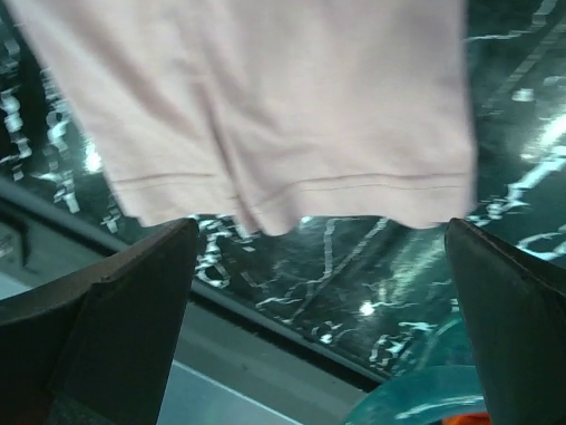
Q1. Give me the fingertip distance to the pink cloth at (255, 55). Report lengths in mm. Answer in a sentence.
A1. Right now, the pink cloth is 100 mm from the gripper tips.

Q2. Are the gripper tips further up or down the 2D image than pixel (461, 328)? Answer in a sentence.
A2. The gripper tips are further up in the 2D image.

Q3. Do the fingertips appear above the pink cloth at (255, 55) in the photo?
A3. No.

